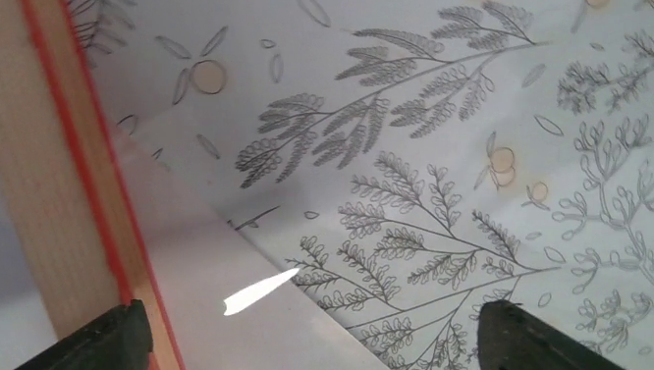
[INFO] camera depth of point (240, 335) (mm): 127
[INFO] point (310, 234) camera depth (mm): 128
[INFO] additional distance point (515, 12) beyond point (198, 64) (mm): 28
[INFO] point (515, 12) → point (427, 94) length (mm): 41
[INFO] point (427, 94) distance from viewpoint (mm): 133
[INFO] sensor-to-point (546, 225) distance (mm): 157
